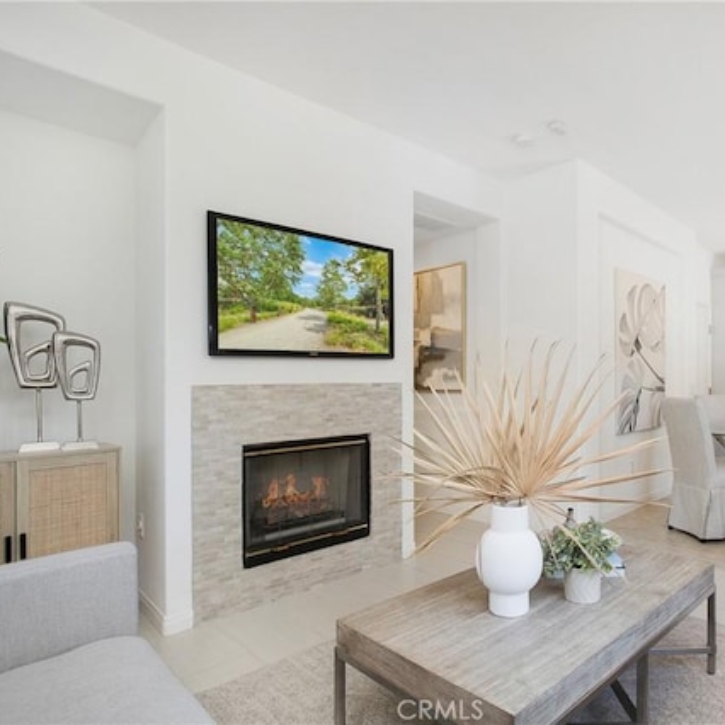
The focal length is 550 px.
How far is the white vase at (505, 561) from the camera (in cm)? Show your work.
Opposite edges: (509, 504), (509, 618)
Real size ≈ 32.8 cm
Size in pixels = 618 − 504 = 114 px
Depth = focal length × real size / size in pixels = 550 × 32.8 / 114 = 158.2 cm
